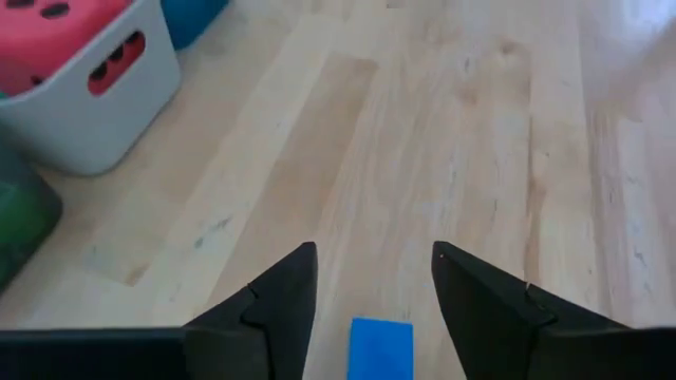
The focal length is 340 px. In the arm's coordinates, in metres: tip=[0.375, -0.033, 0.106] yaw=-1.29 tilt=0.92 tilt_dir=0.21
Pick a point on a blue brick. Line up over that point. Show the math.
Blue brick: pixel (380, 345)
Going straight down, the gripper lands at: (342, 325)
Gap right in the picture ~ 0.016 m
Gap up in the picture ~ -0.016 m
Picture right, in the arm's axes = (cos(yaw), sin(yaw)) = (cos(-1.29), sin(-1.29)) = (0.277, -0.961)
Picture up, in the arm's axes = (-sin(yaw), cos(yaw)) = (0.961, 0.277)
Move = gap right * picture right + gap up * picture up = 0.016 * (0.277, -0.961) + (-0.016) * (0.961, 0.277) = (-0.011, -0.020) m
Goal = tip + move = (0.375, -0.033) + (-0.011, -0.020) = (0.364, -0.053) m
Length of the move = sqrt((-0.011)**2 + (-0.020)**2) = 0.023 m
Lined up already (within 0.02 m)? 0.023 >= 0.02, so no
